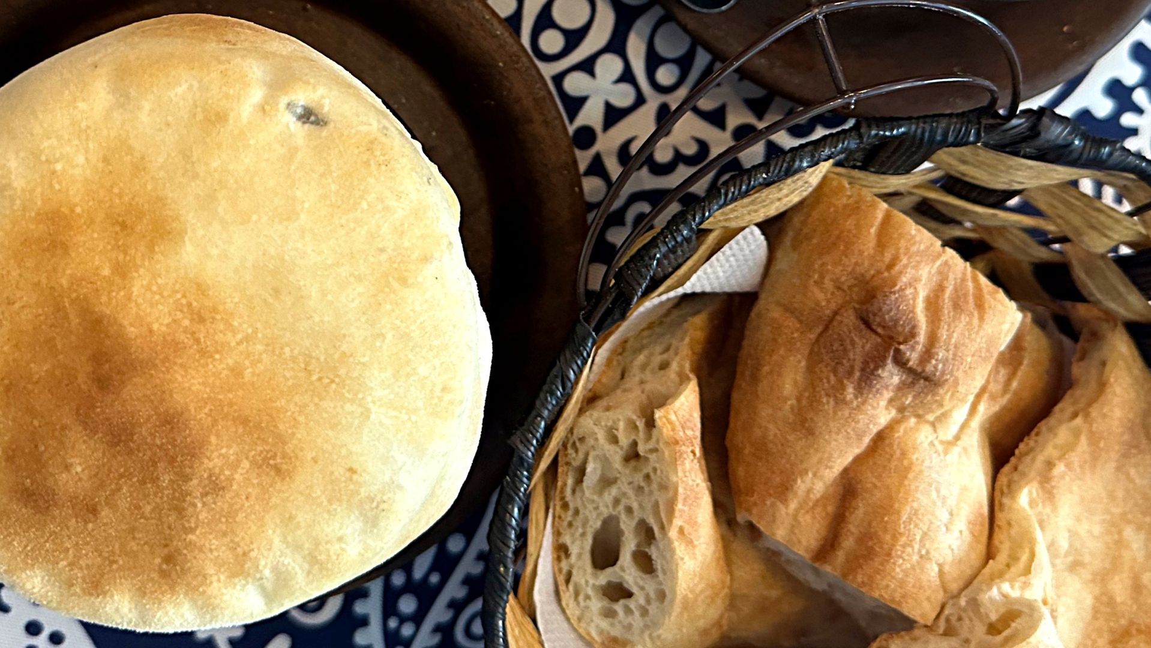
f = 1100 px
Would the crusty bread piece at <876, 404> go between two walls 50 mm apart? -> No
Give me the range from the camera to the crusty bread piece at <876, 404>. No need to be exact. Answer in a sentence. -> The crusty bread piece at <876, 404> sits about 306 mm away.
